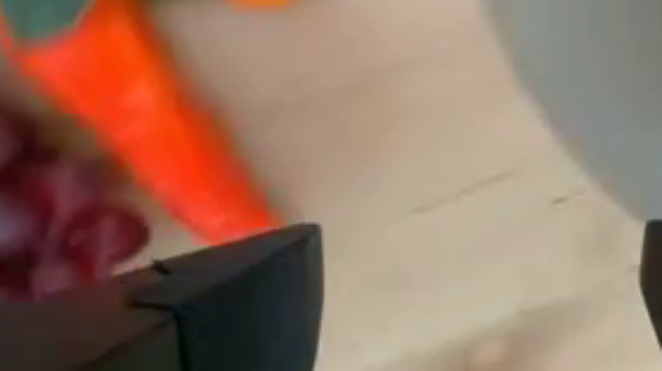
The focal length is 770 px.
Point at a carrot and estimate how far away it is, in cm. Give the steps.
Position in the image: (102, 72)
Endpoints: (56, 101), (149, 28)
Size in the image = sqrt((149 - 56)^2 + (101 - 28)^2) = 118 px
Real size ≈ 3.1 cm
Depth = focal length * real size / size in the image = 770 * 3.1 / 118 = 20.2 cm
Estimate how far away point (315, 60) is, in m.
0.240
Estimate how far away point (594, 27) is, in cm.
25.0
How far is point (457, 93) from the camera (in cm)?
24.9
